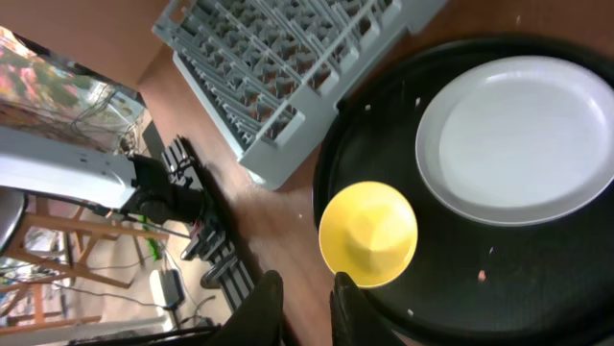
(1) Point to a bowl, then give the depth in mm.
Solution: (x=369, y=234), 400mm
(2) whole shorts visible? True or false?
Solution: False.
